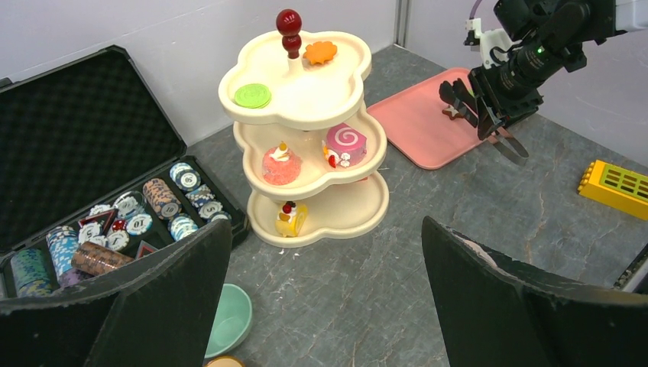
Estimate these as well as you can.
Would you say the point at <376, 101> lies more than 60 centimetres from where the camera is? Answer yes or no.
yes

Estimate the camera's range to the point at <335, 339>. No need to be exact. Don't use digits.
forty-four centimetres

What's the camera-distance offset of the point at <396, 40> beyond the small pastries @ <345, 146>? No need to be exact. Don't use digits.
forty-nine centimetres

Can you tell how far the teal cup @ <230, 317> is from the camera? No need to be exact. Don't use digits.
forty-seven centimetres

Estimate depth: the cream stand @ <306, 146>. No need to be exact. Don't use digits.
forty-eight centimetres

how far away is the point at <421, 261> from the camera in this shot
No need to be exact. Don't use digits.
fifty-one centimetres

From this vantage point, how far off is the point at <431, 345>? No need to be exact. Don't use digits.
forty-three centimetres

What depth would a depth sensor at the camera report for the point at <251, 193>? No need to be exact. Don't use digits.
sixty centimetres

